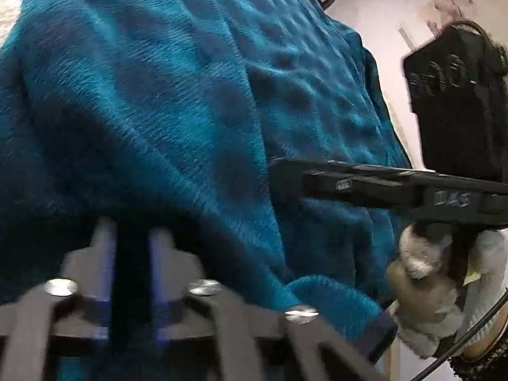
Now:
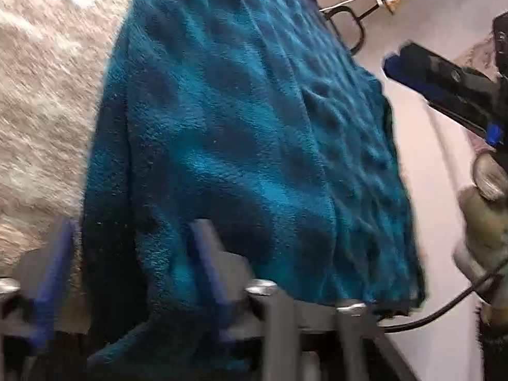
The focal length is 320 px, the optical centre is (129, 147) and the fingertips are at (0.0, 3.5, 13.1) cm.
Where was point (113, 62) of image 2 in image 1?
out of view
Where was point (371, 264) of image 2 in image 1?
[359, 258]
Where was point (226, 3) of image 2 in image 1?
out of view
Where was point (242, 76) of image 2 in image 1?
[164, 79]
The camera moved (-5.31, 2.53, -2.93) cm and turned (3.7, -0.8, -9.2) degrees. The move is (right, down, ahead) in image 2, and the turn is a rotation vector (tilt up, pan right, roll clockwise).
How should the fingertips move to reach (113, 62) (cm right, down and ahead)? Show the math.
In image 1: out of view, so can't triangulate
Depth by eye ≈ 16.2 cm
Right of the camera = (x - centre x) × depth / focal length = (113 - 129) × 16.2 / 320 = -0.8 cm
Down from the camera = (y - centre y) × depth / focal length = (62 - 147) × 16.2 / 320 = -4.3 cm
Offset = (right, down, depth) - fingertips = (-0.8, -4.3, 16.2) - (0.0, 3.5, 13.1) = (-0.8, -7.8, 3.1) cm
Between the fingers? no
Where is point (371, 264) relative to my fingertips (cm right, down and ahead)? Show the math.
In image 1: (359, 258)
Lens distortion: large, but it mostly cancels out here
With the camera's turn undone = (359, 258) rotated by (-3.7, 0.8, 9.2) degrees = (349, 320)
Shift in y = 320 - 264 = 56 px
Pixels from centre = 320 - 147 = 173 px
Depth = (focal length × move down - pixels from centre × move ahead) / shift = (320 × 2.53 - 173 × (-2.93)) / 56 = (809.6 - (-506.89)) / 56 = 1316.49 / 56 = 23.5 cm
Right of the camera ≈ 24.1 cm
Down from the camera ≈ 11.8 cm
Offset = (right, down, depth) - fingertips = (24.1, 11.8, 23.5) - (0.0, 3.5, 13.1) = (24.1, 8.3, 10.4) cm
Between the fingers? no
